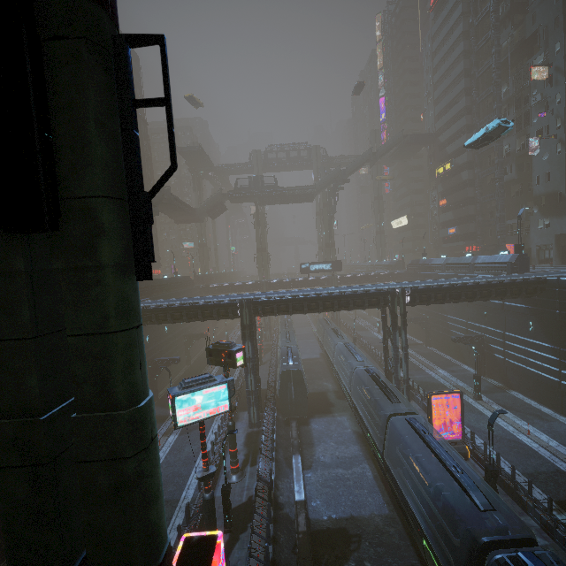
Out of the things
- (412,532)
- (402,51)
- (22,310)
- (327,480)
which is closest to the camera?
(22,310)

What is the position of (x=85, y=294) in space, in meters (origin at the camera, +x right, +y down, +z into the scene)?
(-2.70, 0.15, 3.86)

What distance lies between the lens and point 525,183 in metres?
42.3

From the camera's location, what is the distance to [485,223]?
1911 inches

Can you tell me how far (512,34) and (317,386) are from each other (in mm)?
57266

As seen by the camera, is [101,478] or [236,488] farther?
[236,488]

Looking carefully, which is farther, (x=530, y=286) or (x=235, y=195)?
(x=235, y=195)

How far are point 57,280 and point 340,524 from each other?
66.8 ft

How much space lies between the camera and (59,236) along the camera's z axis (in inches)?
148

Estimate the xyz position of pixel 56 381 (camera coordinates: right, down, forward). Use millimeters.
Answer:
(-3394, 1475, 4234)

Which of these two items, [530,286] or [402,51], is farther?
[402,51]

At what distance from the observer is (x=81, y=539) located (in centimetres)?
445

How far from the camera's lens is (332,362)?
35375 mm

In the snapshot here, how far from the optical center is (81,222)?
3756mm

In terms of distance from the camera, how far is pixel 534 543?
9570 mm

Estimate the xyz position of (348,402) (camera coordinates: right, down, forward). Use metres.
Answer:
(6.61, 12.18, 28.77)

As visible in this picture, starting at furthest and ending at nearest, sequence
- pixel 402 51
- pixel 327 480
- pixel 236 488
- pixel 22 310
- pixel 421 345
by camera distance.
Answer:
pixel 402 51 → pixel 421 345 → pixel 327 480 → pixel 236 488 → pixel 22 310

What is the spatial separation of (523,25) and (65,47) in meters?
60.3

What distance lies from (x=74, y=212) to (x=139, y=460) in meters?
3.55

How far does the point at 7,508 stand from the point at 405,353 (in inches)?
1040

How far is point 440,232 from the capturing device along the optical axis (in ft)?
188

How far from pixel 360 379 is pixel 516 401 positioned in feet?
52.0

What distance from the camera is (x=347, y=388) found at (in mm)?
27672
